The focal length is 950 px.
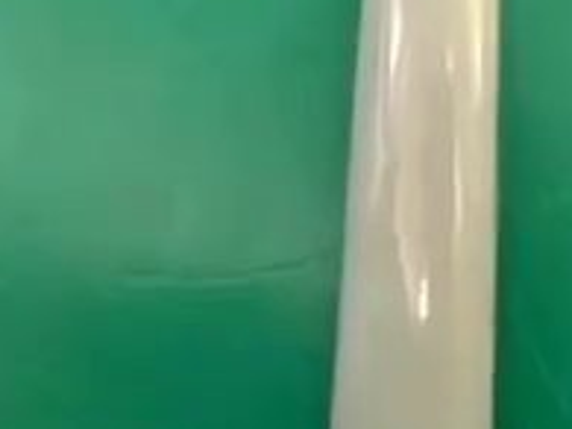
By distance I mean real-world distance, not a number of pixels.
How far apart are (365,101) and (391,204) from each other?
0.035 feet

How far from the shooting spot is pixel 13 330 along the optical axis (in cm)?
10.9

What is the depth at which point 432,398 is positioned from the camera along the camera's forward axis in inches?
3.80

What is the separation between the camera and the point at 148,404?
107 millimetres

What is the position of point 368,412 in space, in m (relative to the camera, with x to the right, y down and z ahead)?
(0.009, 0.021, 0.098)

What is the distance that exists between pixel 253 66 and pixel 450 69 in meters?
0.021

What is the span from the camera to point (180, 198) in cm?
10.5

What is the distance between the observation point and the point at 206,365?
10.6 centimetres

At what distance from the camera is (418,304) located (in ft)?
0.316

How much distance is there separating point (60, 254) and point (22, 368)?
14mm

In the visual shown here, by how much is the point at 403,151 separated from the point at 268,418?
0.033 metres

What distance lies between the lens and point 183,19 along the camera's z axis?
4.09 inches

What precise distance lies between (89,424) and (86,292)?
0.015 metres

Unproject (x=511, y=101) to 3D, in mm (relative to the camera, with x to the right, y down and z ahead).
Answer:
(24, -12, 102)

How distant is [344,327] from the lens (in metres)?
0.100

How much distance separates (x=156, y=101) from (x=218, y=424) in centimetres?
3.6

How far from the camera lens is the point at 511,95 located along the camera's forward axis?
0.102m

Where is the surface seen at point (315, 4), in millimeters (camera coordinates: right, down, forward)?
(3, -21, 102)
